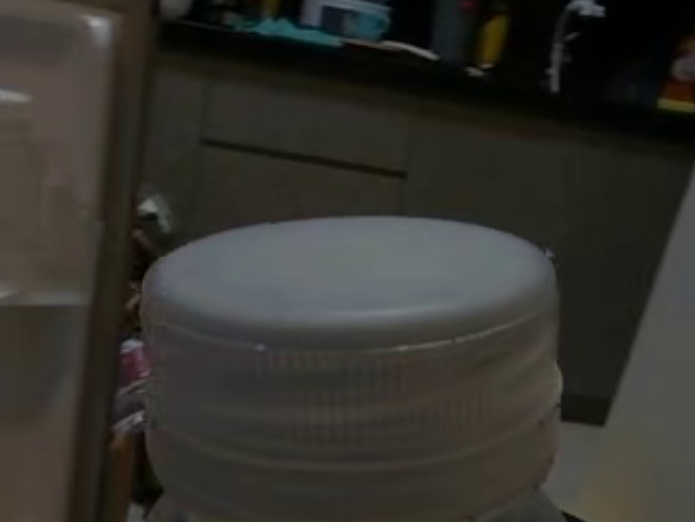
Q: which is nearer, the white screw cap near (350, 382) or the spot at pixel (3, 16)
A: the white screw cap near (350, 382)
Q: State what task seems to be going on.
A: Possibly reaching for a lidded container
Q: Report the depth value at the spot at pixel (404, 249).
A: 0.076 m
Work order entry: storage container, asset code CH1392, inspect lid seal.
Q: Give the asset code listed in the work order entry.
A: The asset code is CH1392.
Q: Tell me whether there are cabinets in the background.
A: Yes, there are cabinets below a dark counter in the background.
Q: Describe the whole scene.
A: A container with a pale, ridged lid fills the foreground of a dim, tilted view. Behind it are grey-brown cabinets under a dark counter holding assorted items, including something blue and something yellow. A pale panel with a brownish edge stands at the left, and a light surface slants along the right.
